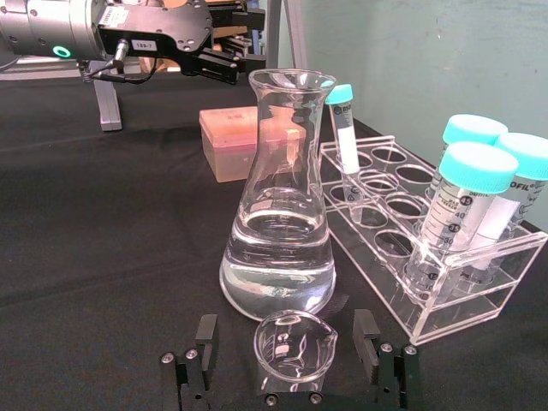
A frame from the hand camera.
Is the point at (237, 58) nearer the camera than the point at (475, 259), or is it the reverse?
A. the point at (237, 58)
B. the point at (475, 259)
B
Pick the nearer of the point at (38, 123) and the point at (498, 55).
A. the point at (498, 55)
B. the point at (38, 123)
B
Distance of the point at (117, 74) from the lens?
A. 48.8 cm
B. 34.1 cm
B
